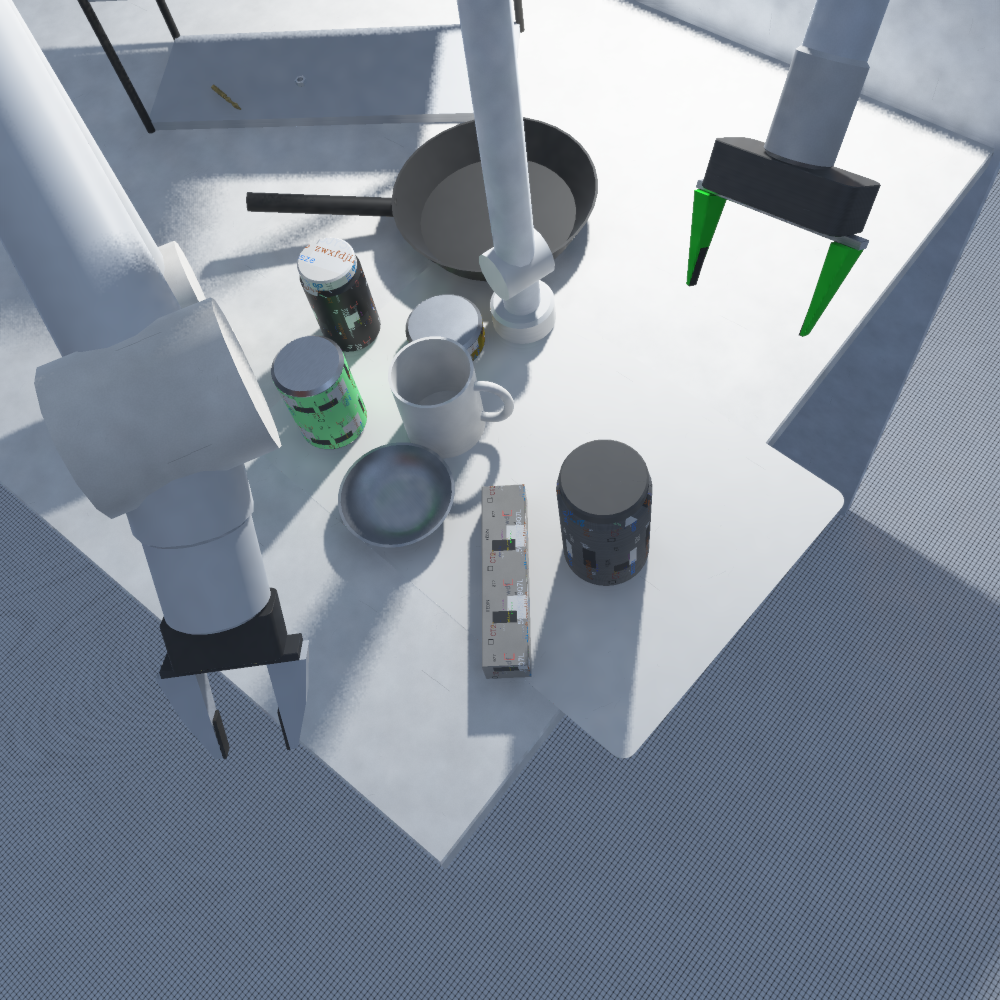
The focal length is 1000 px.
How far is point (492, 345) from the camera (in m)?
1.112
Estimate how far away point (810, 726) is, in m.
1.817
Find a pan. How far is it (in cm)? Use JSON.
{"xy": [457, 200], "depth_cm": 121.2}
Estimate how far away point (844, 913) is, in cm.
167.1
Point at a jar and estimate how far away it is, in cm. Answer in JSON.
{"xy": [339, 293], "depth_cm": 103.7}
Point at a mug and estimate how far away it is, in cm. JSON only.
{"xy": [438, 382], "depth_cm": 107.1}
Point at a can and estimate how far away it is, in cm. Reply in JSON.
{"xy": [319, 391], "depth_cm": 97.7}
